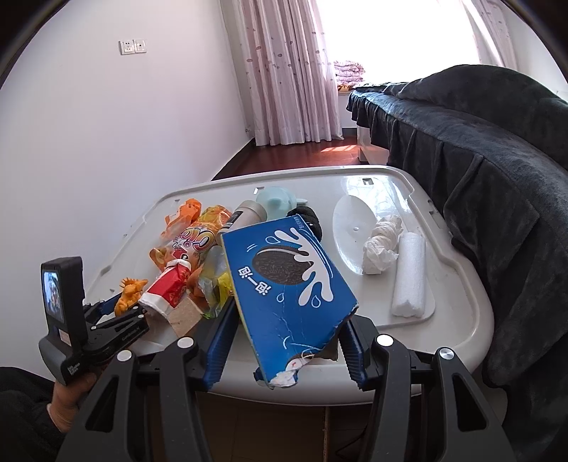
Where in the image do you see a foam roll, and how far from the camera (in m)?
(408, 274), 0.208 m

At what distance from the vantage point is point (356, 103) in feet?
2.995

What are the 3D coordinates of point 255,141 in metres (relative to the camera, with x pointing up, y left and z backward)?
(1.034, 0.313, -1.962)

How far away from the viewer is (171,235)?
11.83 inches

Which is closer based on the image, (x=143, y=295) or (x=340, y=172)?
(x=143, y=295)

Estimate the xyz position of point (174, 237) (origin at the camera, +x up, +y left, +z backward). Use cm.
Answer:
(1.4, 17.1, -30.0)

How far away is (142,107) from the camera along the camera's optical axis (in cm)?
65.2

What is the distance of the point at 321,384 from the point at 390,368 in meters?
0.127

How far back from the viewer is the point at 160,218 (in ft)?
1.471

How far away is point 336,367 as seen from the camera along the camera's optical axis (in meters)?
0.170

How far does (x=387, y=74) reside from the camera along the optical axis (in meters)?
1.451

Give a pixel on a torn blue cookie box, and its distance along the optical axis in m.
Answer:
(288, 284), 0.095 m

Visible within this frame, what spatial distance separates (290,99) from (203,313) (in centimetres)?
194.2

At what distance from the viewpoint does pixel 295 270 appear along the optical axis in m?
0.100

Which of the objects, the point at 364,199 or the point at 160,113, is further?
the point at 160,113

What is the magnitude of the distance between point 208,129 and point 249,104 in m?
0.745

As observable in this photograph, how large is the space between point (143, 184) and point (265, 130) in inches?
55.90

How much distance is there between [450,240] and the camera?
247 mm

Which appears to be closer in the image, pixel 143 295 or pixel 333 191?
pixel 143 295
